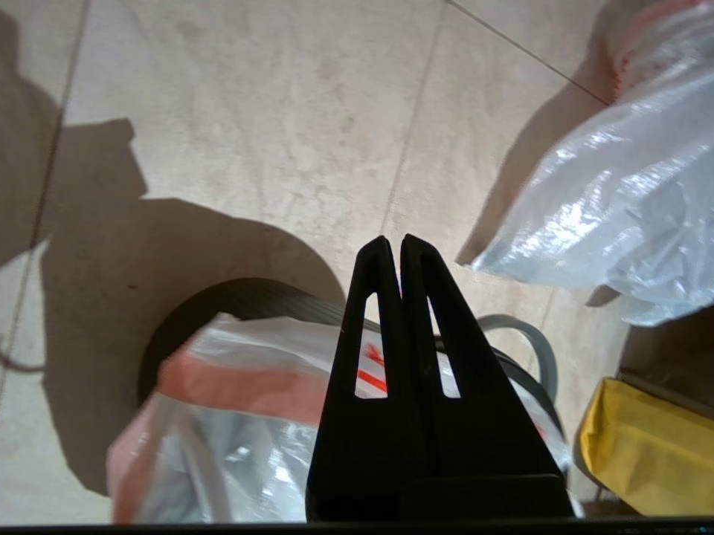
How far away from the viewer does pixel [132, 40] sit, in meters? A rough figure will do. 0.37
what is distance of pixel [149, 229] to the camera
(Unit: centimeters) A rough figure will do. 41
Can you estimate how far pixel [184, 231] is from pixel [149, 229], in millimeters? 28
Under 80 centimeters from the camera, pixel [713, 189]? yes
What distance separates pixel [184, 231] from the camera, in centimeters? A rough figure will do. 42
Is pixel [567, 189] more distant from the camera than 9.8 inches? yes
